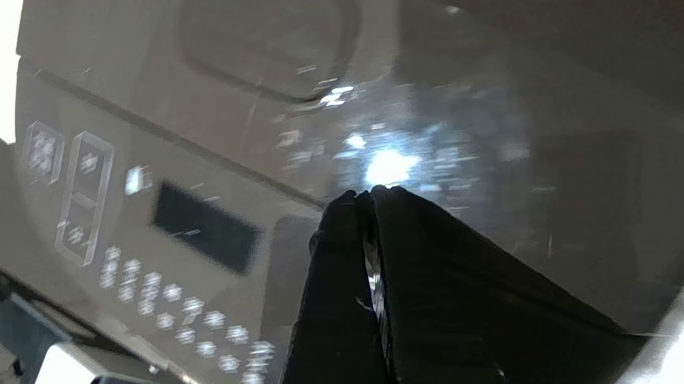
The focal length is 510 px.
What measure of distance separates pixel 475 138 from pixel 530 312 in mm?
45

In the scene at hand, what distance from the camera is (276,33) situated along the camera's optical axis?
0.485 feet

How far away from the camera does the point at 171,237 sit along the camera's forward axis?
0.17 metres

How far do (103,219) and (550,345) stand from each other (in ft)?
0.52

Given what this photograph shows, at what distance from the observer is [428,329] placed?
86 millimetres

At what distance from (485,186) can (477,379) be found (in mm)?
61

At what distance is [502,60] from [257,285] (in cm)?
9.4

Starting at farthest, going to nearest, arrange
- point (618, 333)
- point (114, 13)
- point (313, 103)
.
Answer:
point (114, 13)
point (313, 103)
point (618, 333)

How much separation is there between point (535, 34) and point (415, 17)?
2.9 centimetres

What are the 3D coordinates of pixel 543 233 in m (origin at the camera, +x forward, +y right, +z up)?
(0.123, 0.049, -0.010)

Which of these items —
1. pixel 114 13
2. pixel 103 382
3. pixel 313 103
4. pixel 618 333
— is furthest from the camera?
pixel 103 382

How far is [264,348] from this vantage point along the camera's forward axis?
0.16 meters

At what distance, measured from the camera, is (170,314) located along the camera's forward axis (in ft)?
0.57

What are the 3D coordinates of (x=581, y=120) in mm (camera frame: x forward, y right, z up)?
(118, 54, 16)

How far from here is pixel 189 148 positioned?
0.17 m

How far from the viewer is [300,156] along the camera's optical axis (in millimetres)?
147

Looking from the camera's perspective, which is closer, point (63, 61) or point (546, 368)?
point (546, 368)

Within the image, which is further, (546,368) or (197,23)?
(197,23)

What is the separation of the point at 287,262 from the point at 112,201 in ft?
0.26

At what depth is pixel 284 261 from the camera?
0.15 m

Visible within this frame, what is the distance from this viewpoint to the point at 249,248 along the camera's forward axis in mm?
157

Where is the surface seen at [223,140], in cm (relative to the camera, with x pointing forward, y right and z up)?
(15.9, -3.7, 1.6)

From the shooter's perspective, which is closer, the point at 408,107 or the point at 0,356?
the point at 408,107
